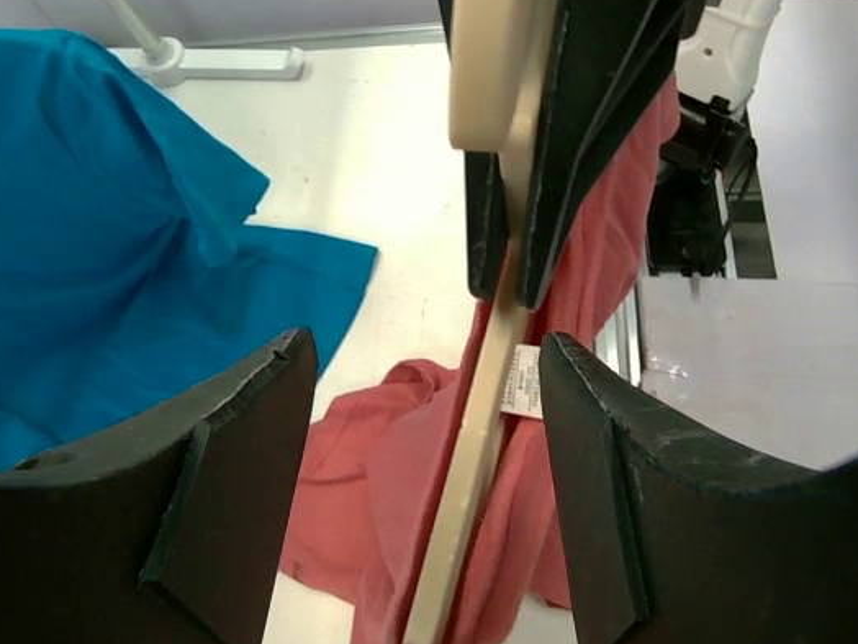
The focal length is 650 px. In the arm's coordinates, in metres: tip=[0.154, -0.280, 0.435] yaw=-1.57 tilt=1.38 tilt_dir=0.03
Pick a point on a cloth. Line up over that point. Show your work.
Cloth: at (364, 492)
Where the gripper would land: (513, 538)
Gap right in the image ≈ -0.125 m
Gap up in the image ≈ 0.036 m
Image right, in the arm's axes = (cos(yaw), sin(yaw)) = (cos(-1.57), sin(-1.57)) = (0.001, -1.000)
Image up, in the arm's axes = (-sin(yaw), cos(yaw)) = (1.000, 0.001)
Move = gap right · image right + gap up · image up = -0.125 · (0.001, -1.000) + 0.036 · (1.000, 0.001) = (0.036, 0.125) m
Target = tip + move = (0.154, -0.280) + (0.036, 0.125) = (0.190, -0.155) m
Length of the move = √(0.036² + 0.125²) = 0.130 m
Lined up before the move (within 0.02 m)? 0.130 ≥ 0.02, so no
